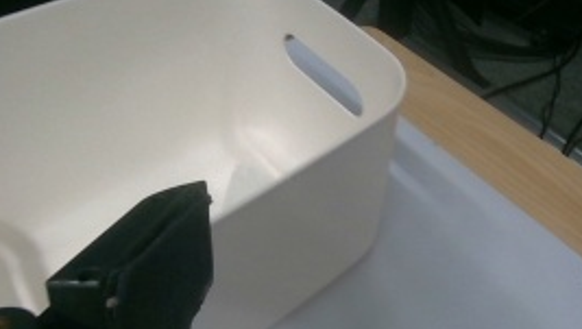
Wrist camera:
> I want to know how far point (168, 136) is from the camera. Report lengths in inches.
15.0
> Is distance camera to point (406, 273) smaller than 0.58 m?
Yes.
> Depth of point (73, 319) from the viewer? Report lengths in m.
0.064
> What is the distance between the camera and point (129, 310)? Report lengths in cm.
6.6
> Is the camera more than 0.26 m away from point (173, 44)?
Yes.
